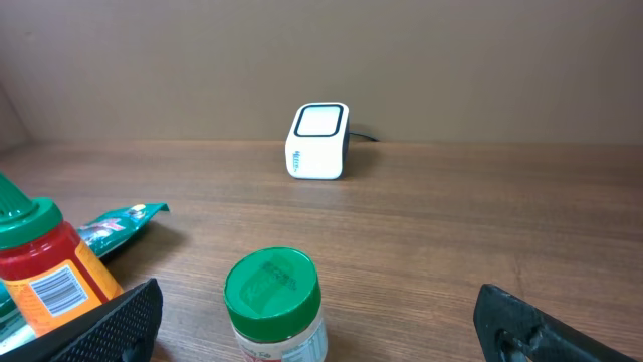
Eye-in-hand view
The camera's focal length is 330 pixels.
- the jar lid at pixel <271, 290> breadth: 6.0cm
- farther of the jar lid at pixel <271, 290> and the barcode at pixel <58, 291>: the barcode
